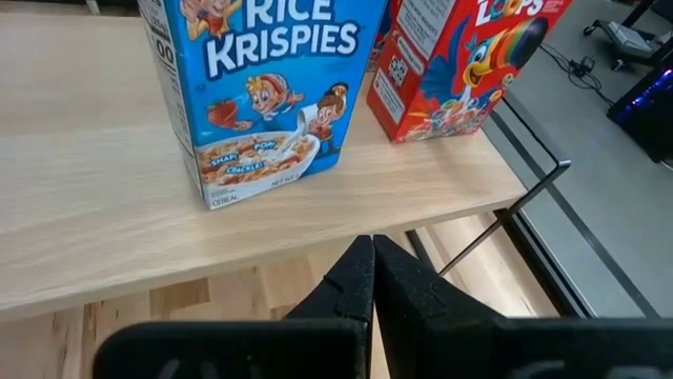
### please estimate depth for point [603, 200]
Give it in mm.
1744

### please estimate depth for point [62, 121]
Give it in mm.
173

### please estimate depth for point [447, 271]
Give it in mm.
320

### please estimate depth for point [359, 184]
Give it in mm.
192

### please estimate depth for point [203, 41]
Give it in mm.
99

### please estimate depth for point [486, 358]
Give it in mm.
38

